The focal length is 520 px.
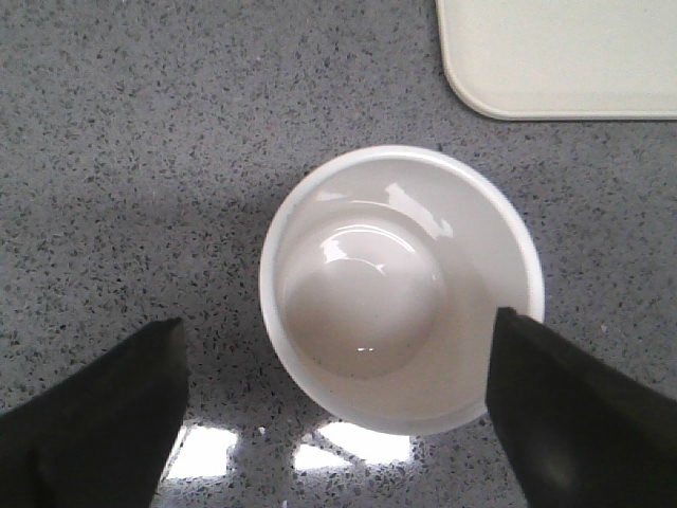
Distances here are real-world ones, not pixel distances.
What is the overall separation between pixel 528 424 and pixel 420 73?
225mm

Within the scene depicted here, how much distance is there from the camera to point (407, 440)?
0.242 metres

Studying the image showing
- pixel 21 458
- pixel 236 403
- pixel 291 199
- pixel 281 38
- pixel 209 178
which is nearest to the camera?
pixel 21 458

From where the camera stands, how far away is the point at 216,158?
0.259m

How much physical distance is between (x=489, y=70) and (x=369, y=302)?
0.145m

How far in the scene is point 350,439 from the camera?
0.239 metres

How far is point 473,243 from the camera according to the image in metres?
0.203

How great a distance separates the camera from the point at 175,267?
24.5cm

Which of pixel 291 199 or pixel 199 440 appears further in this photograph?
pixel 199 440

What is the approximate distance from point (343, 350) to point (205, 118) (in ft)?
0.441

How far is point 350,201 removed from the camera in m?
0.214

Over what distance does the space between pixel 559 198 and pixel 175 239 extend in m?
0.199

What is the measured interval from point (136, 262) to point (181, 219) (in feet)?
0.093

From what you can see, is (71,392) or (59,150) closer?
(71,392)

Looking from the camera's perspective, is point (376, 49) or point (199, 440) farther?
point (376, 49)

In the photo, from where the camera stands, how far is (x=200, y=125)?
0.858 ft

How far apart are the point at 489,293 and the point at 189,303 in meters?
0.134

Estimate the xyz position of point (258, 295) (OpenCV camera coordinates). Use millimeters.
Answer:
(-39, 31, 248)

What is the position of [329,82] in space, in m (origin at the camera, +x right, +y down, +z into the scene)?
(-0.005, -0.079, 0.276)

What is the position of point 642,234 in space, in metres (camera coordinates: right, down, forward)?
(0.162, 0.002, 0.280)

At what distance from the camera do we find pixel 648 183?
28.7 centimetres

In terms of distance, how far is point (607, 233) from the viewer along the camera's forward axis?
277 mm

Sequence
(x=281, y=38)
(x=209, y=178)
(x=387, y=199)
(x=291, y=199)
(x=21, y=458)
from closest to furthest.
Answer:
(x=21, y=458) < (x=291, y=199) < (x=387, y=199) < (x=209, y=178) < (x=281, y=38)
